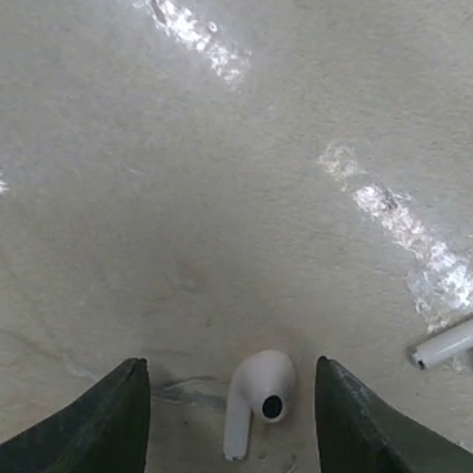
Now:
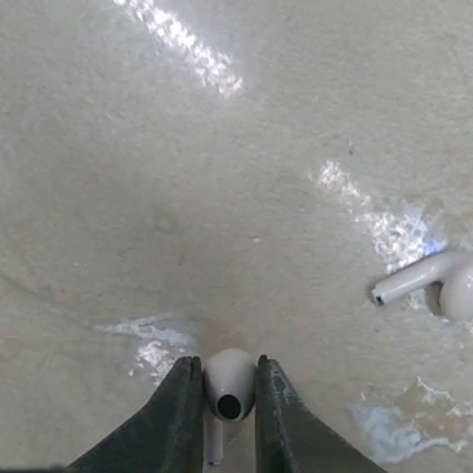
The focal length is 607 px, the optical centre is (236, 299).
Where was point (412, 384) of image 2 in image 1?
hidden
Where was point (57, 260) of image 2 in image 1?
[78, 321]
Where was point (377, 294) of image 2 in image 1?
[418, 358]
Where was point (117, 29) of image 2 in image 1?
[138, 76]
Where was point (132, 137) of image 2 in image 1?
[156, 192]
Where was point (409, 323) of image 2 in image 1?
[451, 385]
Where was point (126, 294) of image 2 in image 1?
[152, 356]
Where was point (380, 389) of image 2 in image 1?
hidden
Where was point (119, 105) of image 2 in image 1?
[140, 157]
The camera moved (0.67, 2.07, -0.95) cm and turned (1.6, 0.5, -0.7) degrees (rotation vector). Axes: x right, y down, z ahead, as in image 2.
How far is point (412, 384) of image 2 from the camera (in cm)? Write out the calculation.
Same point in image 1: hidden, so can't triangulate
Estimated depth: about 16.7 cm
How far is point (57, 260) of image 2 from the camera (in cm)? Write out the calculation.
Same point in image 1: (78, 321)
Lens distortion: small
Corrected for the turn = (78, 321) rotated by (-1.6, -0.5, 0.7) degrees = (72, 336)
Disparity in y = 336 - 260 = 76 px
Pixels from centre = 336 - 299 = 37 px
Depth = (focal length * move down - pixels from centre * move ahead) / disparity = (607 * 2.07 - 37 * (-0.95)) / 76 = (1256.49 - (-35.15)) / 76 = 1291.64 / 76 = 17.0 cm
